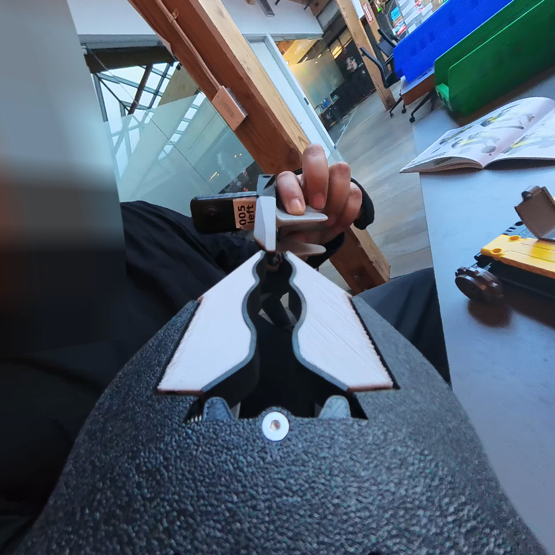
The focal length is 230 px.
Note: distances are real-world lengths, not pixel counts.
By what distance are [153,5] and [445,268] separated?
1.136m

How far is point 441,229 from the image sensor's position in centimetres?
30.8

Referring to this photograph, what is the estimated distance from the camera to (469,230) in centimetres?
27.8

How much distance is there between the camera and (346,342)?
7.7 centimetres

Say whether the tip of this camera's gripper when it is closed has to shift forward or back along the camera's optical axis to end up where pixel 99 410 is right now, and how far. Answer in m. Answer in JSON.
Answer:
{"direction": "back", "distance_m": 0.095}

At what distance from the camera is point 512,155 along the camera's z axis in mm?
301

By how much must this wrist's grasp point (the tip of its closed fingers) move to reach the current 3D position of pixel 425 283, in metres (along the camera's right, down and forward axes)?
(0.263, 0.025, 0.259)

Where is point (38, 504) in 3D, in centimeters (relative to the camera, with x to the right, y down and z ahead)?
(-20.0, 18.9, 19.4)

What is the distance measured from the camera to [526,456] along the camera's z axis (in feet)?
0.446

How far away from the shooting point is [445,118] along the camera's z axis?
1.797 feet

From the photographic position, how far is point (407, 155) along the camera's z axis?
2.303m

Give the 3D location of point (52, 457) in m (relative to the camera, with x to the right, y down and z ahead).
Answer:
(-0.194, 0.155, 0.201)

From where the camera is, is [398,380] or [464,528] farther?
[398,380]

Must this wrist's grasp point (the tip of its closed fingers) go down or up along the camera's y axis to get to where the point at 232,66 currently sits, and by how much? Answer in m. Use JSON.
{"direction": "up", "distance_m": 0.700}

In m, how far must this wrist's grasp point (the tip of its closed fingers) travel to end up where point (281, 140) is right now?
0.903

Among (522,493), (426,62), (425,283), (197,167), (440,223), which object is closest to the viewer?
(522,493)

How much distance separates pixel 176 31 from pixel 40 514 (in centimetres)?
116.3

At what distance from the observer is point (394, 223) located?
162.6cm

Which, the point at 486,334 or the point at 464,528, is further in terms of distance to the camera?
the point at 486,334

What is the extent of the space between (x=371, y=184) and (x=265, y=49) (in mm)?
3927

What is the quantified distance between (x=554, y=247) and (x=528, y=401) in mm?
111

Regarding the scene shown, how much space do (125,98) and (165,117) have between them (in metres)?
0.883

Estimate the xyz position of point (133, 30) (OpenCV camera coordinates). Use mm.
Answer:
(-1363, -2334, 2203)

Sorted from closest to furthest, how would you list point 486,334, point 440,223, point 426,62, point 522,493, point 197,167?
point 522,493 < point 486,334 < point 440,223 < point 426,62 < point 197,167

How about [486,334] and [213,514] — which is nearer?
[213,514]

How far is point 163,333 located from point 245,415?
292 millimetres

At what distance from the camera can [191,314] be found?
0.287 ft
